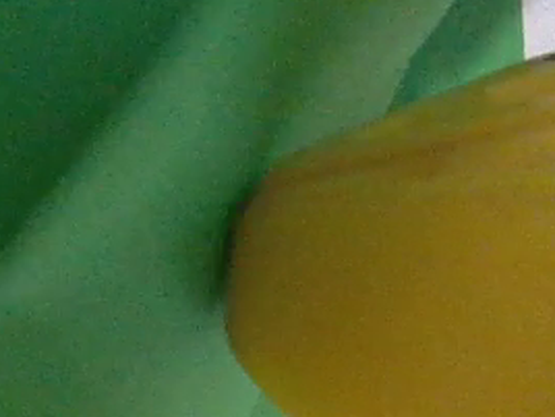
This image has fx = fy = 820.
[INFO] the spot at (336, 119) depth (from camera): 96 millimeters.
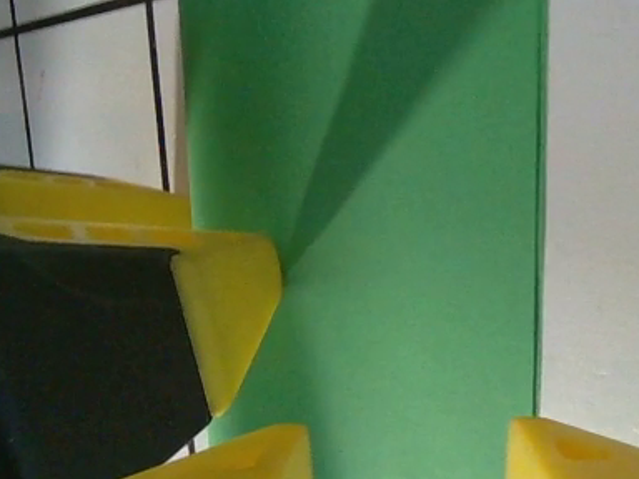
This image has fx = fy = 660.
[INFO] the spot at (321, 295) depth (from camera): 162 millimeters.
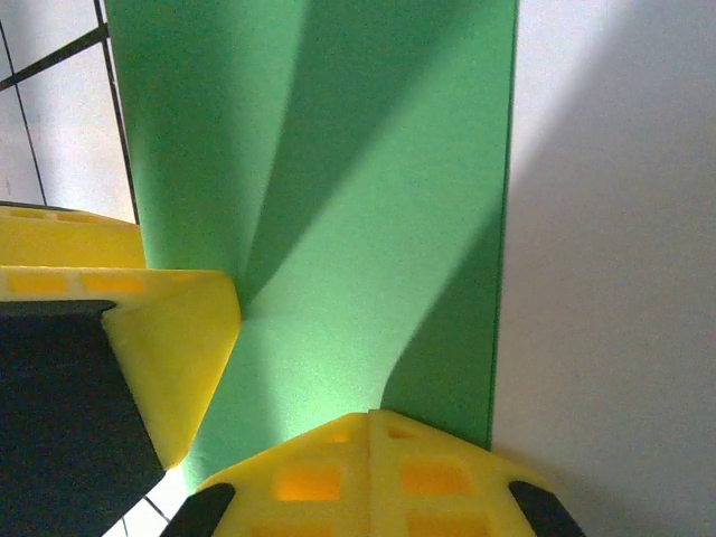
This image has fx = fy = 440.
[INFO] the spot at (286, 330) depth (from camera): 106 millimeters.
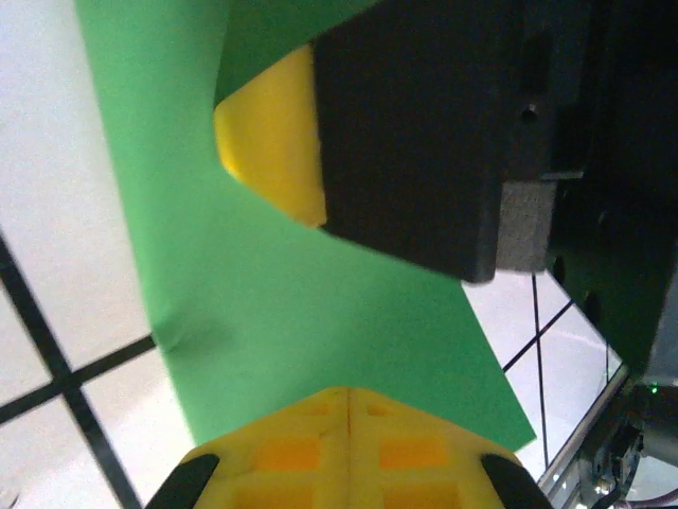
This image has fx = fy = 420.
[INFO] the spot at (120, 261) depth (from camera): 95 millimeters.
